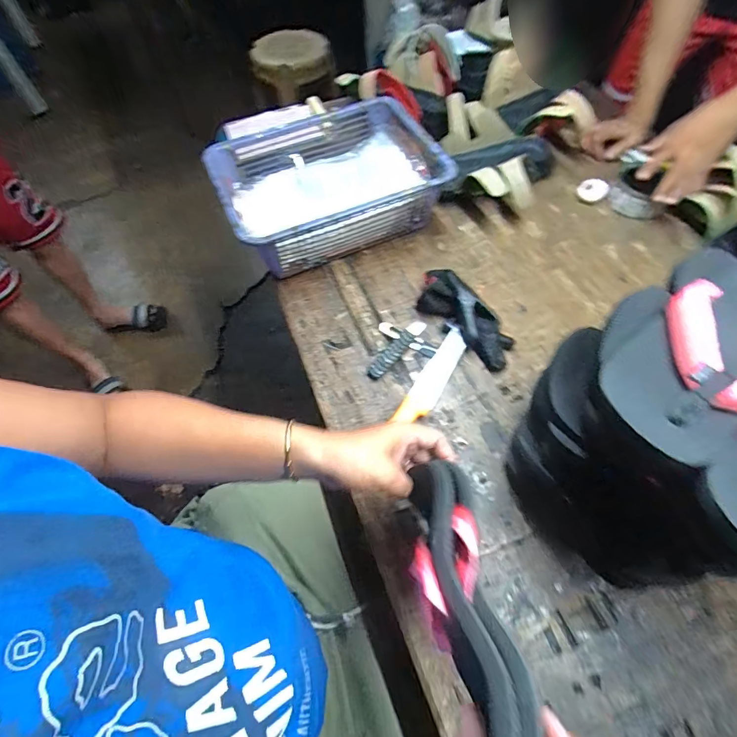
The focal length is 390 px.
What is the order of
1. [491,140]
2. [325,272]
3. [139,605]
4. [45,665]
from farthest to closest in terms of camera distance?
[491,140] → [325,272] → [139,605] → [45,665]

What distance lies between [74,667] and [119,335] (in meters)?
1.553

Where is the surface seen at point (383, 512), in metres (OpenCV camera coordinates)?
(0.019, 0.179, 0.482)

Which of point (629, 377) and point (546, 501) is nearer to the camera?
point (629, 377)

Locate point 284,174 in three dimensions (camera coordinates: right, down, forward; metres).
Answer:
(-0.158, -0.367, 0.731)

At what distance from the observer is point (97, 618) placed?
19.9 centimetres

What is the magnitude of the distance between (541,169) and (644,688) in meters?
0.811

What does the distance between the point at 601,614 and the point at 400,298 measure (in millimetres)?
482

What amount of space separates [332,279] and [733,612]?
0.663 m

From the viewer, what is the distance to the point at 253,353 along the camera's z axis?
1.562 m

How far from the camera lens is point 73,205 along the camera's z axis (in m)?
2.003

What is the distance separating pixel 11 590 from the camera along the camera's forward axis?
17.6 cm

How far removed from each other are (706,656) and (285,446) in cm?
48.1

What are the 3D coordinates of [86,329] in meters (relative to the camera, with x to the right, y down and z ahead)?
(-1.046, -0.144, 1.437)

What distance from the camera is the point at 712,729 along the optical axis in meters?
0.373

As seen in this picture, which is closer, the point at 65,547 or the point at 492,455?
the point at 65,547

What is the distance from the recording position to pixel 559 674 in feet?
1.299

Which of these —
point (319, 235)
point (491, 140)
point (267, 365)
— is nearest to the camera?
point (319, 235)

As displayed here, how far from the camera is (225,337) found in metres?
1.541

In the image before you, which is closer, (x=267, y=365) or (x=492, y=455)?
(x=492, y=455)

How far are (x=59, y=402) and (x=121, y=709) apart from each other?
22.6 centimetres

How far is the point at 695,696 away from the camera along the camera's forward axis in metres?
0.384

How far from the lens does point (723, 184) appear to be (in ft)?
2.049
